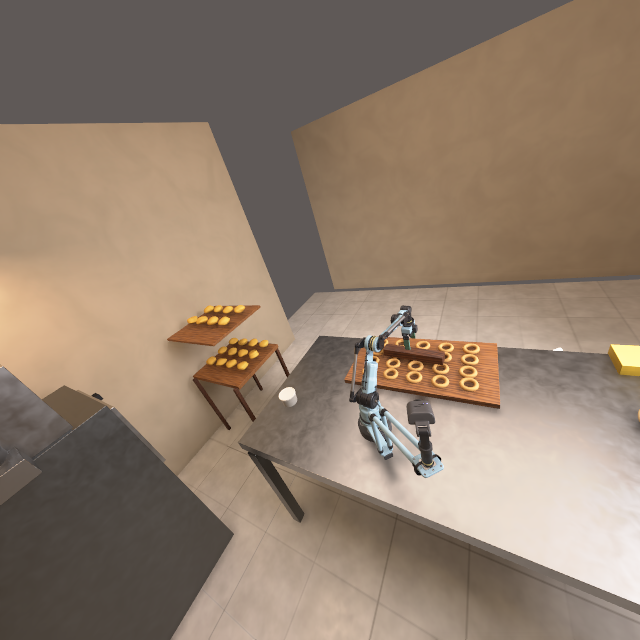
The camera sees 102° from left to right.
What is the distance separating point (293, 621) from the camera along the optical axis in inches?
54.12

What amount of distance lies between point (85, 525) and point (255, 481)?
3.885 ft

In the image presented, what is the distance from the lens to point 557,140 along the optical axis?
2.640 metres

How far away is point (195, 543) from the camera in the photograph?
5.134 ft

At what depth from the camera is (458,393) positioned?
4.121 feet

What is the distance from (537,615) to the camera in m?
1.175

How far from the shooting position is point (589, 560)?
2.364 ft

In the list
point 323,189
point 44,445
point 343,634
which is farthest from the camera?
point 323,189

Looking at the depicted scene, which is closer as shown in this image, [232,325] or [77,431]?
[77,431]

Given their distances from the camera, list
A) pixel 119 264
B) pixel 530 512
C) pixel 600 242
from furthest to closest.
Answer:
pixel 600 242, pixel 119 264, pixel 530 512

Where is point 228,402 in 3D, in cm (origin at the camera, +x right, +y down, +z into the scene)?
(-101.0, 91.1, 282.9)

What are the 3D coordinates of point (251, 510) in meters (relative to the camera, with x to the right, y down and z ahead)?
(-0.514, 1.428, 1.921)

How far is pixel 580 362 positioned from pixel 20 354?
3079mm

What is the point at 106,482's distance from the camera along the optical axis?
1180mm

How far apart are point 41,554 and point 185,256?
2.049 meters

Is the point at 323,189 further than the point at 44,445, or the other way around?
the point at 323,189

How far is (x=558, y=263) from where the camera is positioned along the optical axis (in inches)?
125.85

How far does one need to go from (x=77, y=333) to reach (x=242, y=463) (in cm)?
162.1

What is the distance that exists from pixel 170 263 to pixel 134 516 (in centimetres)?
182.4

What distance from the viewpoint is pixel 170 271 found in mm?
2269

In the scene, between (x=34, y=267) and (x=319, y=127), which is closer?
(x=34, y=267)

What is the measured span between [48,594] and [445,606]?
175.9cm

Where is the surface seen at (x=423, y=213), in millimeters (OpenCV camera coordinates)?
(1443, -1485, 3572)
